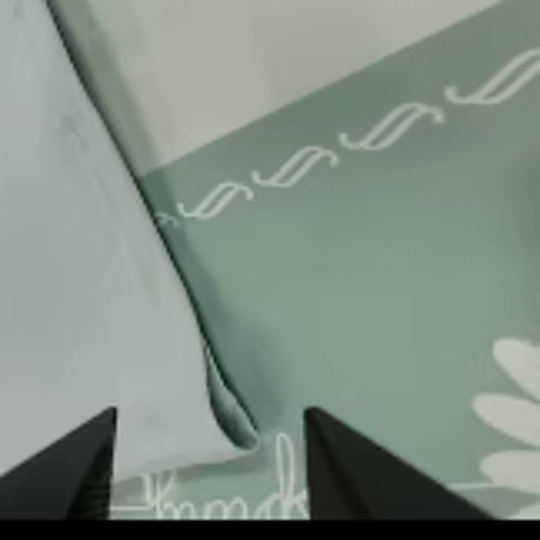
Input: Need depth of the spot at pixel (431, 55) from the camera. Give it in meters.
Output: Roughly 0.215 m
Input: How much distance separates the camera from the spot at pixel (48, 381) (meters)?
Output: Roughly 0.362 m
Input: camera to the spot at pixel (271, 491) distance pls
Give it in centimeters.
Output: Roughly 30.9 cm
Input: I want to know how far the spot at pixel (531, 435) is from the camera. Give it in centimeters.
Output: Roughly 23.7 cm
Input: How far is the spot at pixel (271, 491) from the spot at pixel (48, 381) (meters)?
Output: Roughly 0.126 m
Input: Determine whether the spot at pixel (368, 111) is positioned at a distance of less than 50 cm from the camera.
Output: Yes
